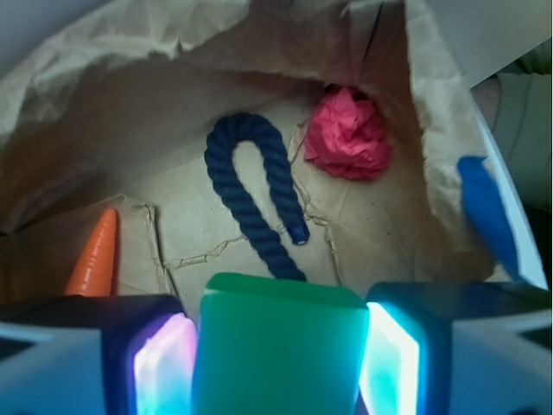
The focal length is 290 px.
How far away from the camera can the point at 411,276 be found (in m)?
0.200

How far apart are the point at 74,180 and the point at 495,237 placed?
0.226 meters

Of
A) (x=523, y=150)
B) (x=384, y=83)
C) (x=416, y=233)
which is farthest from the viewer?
(x=523, y=150)

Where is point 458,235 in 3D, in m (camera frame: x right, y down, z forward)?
(0.083, 0.010, 0.116)

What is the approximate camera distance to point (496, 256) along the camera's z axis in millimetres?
101

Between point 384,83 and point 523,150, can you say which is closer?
point 384,83

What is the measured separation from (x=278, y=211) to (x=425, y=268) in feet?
0.356

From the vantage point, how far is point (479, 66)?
186 mm

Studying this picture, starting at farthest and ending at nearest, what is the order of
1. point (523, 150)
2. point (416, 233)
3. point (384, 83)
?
point (523, 150), point (416, 233), point (384, 83)

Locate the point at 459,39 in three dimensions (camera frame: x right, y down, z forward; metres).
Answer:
(0.140, -0.123, 0.187)

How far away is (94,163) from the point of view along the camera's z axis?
17.8cm

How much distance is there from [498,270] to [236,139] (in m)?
0.158

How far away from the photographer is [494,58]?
177mm

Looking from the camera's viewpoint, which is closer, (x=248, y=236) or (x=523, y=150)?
(x=248, y=236)

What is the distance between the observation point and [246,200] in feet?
0.626

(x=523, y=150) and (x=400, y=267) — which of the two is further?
(x=523, y=150)

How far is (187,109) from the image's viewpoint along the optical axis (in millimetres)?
178

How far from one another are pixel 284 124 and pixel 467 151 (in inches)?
4.58

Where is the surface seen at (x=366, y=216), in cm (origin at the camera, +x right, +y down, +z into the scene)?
(7.4, 0.3, 20.0)

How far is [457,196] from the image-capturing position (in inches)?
4.43

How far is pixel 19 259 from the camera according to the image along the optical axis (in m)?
0.175

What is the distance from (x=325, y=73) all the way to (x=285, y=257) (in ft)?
0.376

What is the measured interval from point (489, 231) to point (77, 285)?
21.7cm
